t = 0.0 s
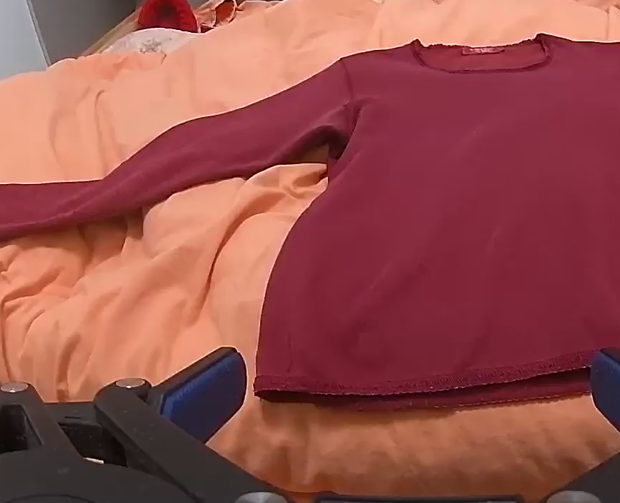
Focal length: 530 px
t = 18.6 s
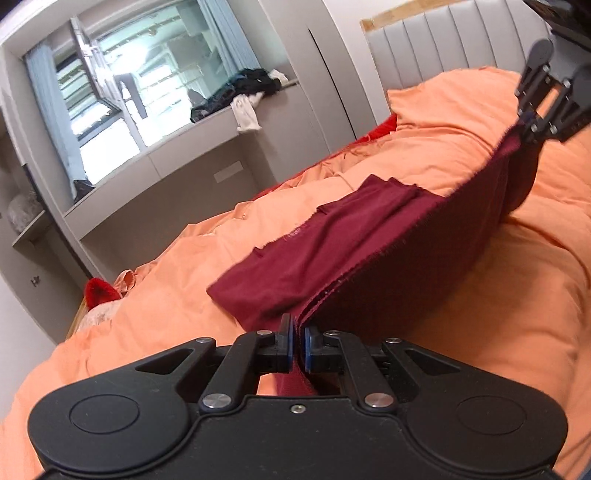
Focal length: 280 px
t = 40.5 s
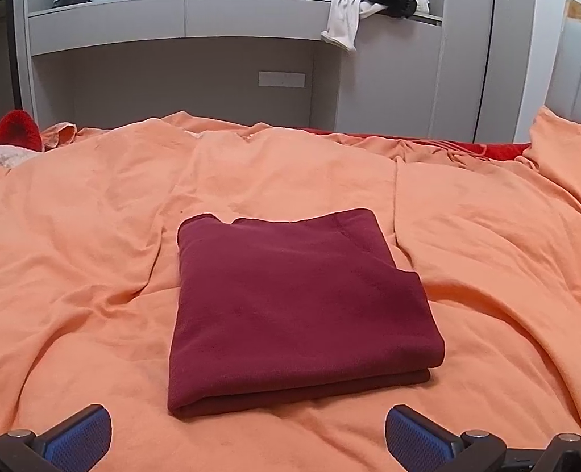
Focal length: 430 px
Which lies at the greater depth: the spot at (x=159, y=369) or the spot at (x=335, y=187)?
Farther: the spot at (x=335, y=187)
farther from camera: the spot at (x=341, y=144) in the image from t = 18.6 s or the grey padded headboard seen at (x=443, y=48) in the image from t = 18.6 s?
The spot at (x=341, y=144) in the image from t = 18.6 s, it's more distant.
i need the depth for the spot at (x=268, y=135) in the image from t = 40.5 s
Approximately 0.851 meters.
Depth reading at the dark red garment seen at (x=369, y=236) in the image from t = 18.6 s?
0.453 meters from the camera.
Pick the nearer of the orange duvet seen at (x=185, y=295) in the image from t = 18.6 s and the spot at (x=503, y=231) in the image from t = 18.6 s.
It looks like the spot at (x=503, y=231) in the image from t = 18.6 s is nearer.
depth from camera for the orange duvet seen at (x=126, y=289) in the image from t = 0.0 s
Roughly 0.447 meters.
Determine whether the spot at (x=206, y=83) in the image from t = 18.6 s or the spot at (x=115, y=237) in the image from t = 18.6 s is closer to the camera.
That would be the spot at (x=115, y=237) in the image from t = 18.6 s.
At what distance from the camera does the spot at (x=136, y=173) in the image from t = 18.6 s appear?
About 1.449 meters from the camera.
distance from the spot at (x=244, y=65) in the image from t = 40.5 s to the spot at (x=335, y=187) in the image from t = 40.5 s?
Close to 1.828 meters.
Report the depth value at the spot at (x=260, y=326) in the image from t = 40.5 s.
Estimated at 0.318 meters.
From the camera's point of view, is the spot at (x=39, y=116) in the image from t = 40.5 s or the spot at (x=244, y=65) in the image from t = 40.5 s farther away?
The spot at (x=244, y=65) in the image from t = 40.5 s is the more distant one.
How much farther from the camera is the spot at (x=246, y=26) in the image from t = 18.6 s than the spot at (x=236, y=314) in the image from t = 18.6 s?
The gap is 1.227 meters.
